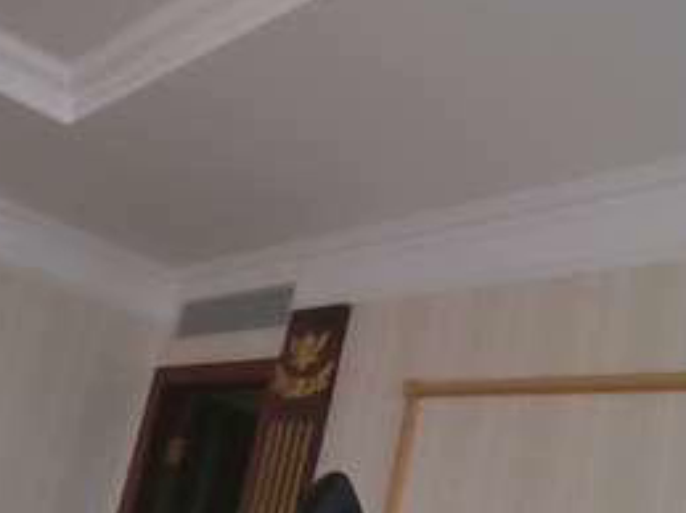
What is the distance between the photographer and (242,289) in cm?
388.3

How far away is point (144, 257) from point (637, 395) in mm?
2329

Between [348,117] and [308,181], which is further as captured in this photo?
[308,181]

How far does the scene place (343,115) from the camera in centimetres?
266.1

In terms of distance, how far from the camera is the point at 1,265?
12.588ft

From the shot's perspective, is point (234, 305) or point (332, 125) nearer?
point (332, 125)

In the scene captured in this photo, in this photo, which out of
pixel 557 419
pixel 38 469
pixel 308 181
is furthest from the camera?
pixel 38 469

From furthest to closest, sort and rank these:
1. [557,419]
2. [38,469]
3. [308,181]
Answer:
[38,469], [308,181], [557,419]

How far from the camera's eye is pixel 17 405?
3.81 metres

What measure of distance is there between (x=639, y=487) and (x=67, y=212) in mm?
2352

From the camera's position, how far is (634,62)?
7.212 ft

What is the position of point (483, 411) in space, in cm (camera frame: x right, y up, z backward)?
(36.6, -41.1, -277.2)

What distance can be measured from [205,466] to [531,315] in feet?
5.21

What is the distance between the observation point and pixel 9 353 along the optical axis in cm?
381.6

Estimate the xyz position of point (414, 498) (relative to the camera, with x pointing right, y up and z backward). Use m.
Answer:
(0.192, -0.661, -2.831)

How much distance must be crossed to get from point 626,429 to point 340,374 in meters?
1.08

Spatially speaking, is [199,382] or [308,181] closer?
[308,181]

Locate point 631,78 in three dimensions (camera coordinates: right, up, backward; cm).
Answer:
(59.7, 36.9, -225.6)

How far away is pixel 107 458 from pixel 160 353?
1.577ft

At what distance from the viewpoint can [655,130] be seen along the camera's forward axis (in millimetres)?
2445

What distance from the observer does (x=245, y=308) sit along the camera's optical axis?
12.593 feet

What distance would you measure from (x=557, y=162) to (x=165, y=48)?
3.352 feet

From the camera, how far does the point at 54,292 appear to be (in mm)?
3971
